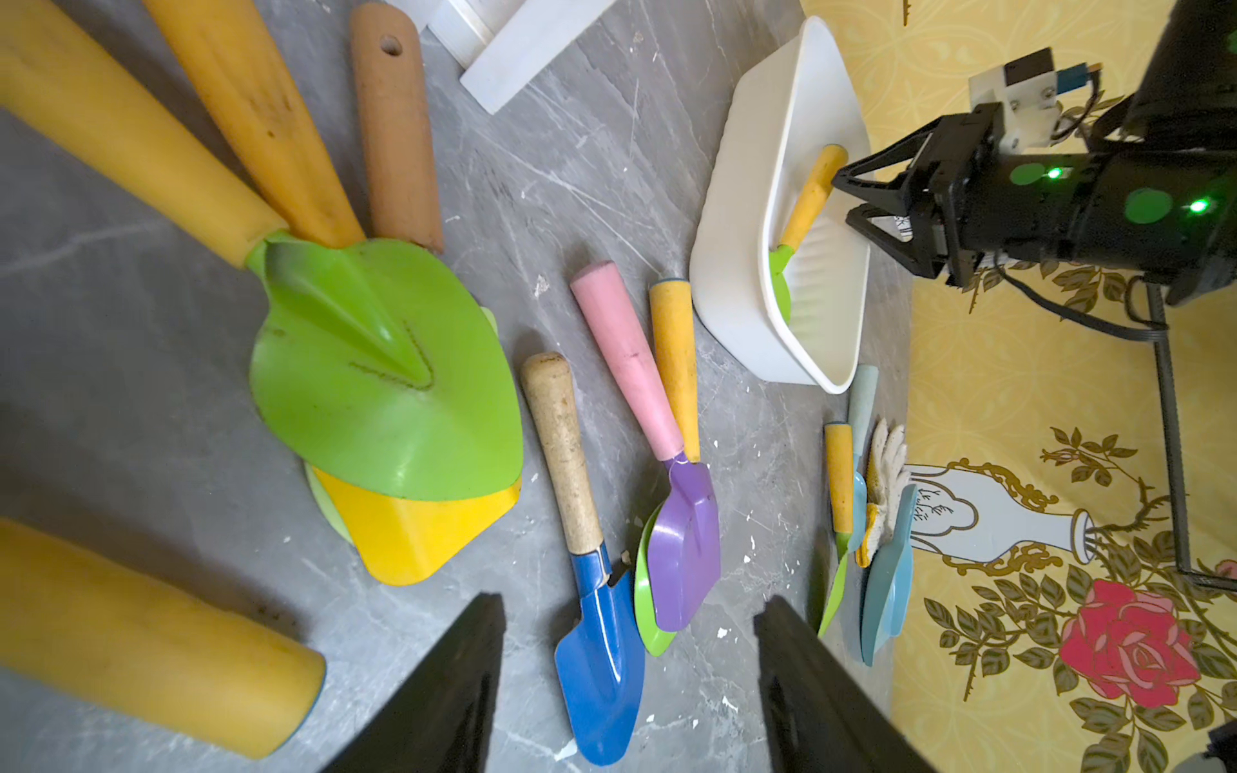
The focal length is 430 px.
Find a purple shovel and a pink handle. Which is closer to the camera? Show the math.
Purple shovel: pixel (685, 540), depth ≈ 23.6 cm
Pink handle: pixel (603, 299), depth ≈ 21.2 cm
Depths: 21.2 < 23.6
Answer: pink handle
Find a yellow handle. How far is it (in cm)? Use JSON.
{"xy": [169, 170], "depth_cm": 10.1}
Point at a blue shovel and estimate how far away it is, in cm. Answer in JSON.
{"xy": [599, 656], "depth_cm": 21.9}
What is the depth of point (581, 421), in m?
0.229
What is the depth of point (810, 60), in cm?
33.4
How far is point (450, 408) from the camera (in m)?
0.148
